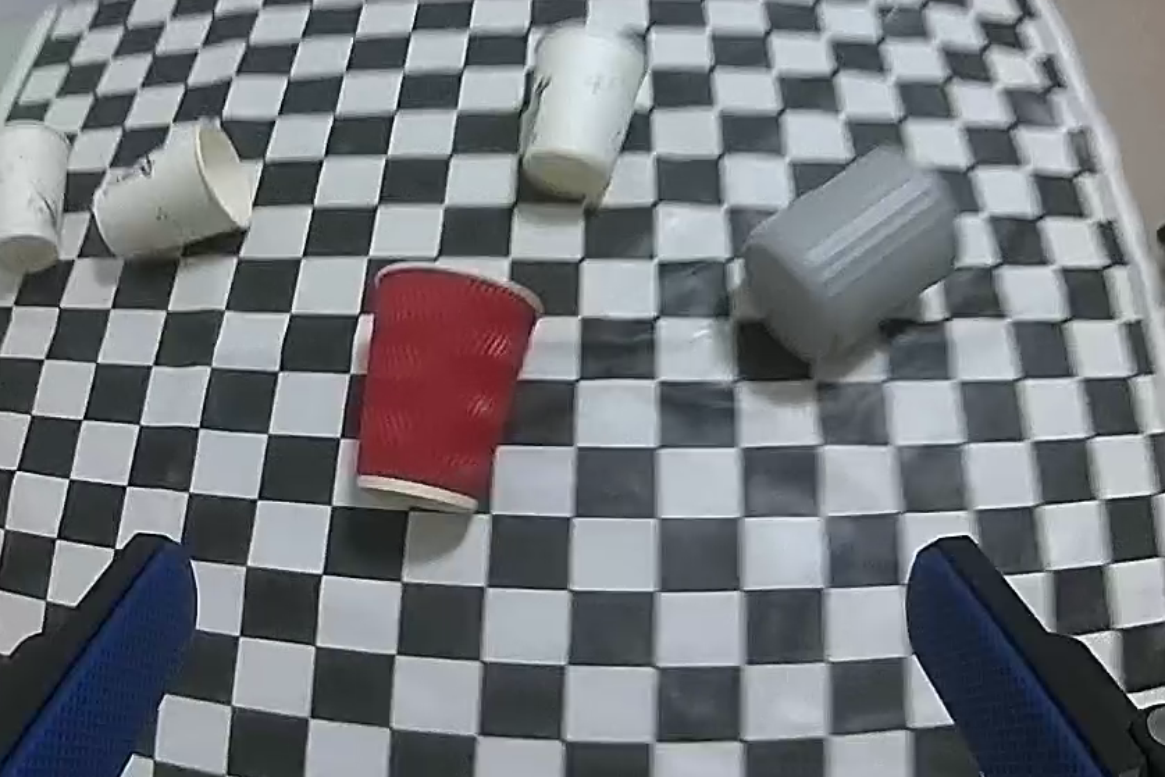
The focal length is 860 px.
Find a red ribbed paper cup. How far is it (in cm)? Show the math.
Location: (452, 335)
Opposite edges: (406, 500), (463, 272)
Apparent size = sqrt((463 - 406)**2 + (500 - 272)**2) = 235 px
Physical size ~ 11.6 cm
Distance from the camera = focal length * physical size / apparent size = 860 * 11.6 / 235 = 42.5 cm
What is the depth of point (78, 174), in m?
0.59
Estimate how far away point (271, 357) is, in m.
0.51
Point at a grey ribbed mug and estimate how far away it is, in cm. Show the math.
Location: (852, 253)
Opposite edges: (811, 191), (896, 313)
Apparent size = sqrt((896 - 811)**2 + (313 - 191)**2) = 149 px
Physical size ~ 8.2 cm
Distance from the camera = focal length * physical size / apparent size = 860 * 8.2 / 149 = 47.3 cm
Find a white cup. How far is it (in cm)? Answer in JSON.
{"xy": [189, 191], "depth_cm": 50.3}
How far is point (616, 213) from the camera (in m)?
0.55
